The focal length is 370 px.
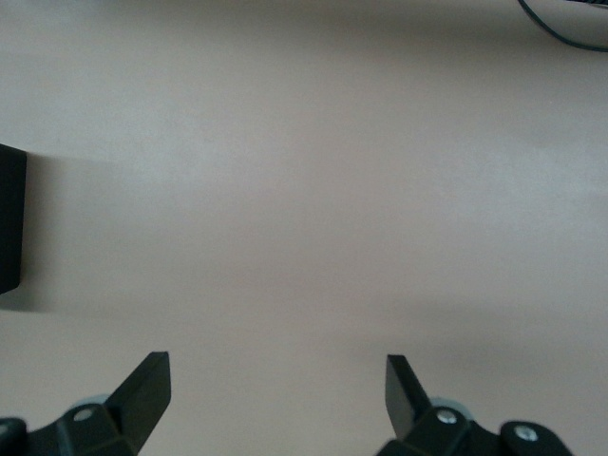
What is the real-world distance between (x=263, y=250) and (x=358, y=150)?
8.50 inches

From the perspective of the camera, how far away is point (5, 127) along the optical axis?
1.894 feet

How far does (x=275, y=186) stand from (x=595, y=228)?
508mm

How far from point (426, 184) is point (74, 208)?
1.833 ft

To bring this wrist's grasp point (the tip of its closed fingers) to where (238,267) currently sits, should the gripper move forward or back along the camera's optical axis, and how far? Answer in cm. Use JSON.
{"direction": "forward", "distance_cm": 42.0}

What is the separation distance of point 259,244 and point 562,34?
570 mm

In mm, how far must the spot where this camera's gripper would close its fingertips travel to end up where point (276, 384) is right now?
469

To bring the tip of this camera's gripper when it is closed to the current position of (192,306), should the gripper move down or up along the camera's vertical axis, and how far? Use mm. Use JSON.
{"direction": "down", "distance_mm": 63}

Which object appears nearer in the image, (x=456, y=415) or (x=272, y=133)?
(x=456, y=415)

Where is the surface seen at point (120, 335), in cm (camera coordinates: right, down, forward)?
(-30.1, 17.2, 59.1)

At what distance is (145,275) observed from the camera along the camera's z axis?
1.923ft

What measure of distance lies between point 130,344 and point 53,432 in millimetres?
547

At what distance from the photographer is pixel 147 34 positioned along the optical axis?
1.866 feet

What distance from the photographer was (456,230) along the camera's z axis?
578mm

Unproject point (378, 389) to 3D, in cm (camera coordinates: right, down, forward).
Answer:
(11.6, 25.7, 59.0)

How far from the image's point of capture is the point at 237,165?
1.891ft

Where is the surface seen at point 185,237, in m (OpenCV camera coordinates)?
(-0.191, 0.012, 0.583)

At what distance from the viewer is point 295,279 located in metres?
0.583

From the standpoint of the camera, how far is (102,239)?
1.917 ft

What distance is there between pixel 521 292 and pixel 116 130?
27.19 inches

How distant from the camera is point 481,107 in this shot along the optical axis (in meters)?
0.568

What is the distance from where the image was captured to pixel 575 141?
1.867 ft

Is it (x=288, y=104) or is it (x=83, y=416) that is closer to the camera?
(x=83, y=416)

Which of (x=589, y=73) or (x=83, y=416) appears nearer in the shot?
(x=83, y=416)

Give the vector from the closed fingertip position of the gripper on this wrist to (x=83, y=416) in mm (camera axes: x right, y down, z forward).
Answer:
(-53, -6, -59)
